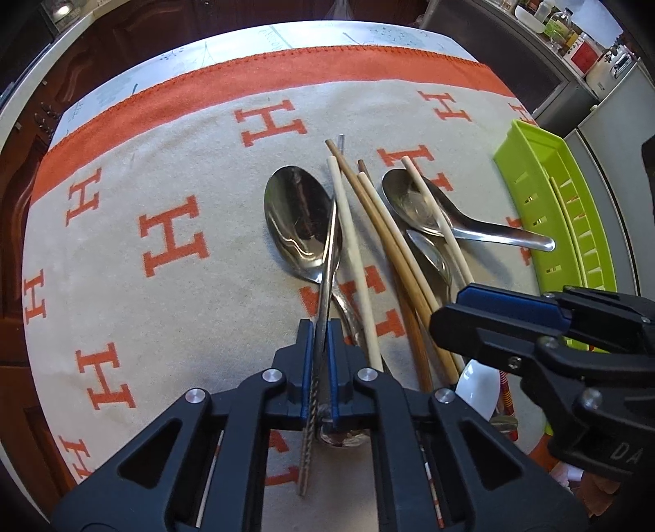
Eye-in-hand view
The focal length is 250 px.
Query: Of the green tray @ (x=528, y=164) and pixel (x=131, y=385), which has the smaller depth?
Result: That would be pixel (x=131, y=385).
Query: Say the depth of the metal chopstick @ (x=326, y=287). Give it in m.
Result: That's 0.13 m.
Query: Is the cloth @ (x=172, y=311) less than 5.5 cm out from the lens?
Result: No.
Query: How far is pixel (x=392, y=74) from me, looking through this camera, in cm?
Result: It's 20 cm away.
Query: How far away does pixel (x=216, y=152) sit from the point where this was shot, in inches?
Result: It's about 6 in away.
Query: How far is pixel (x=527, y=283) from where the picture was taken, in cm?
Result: Its depth is about 15 cm.
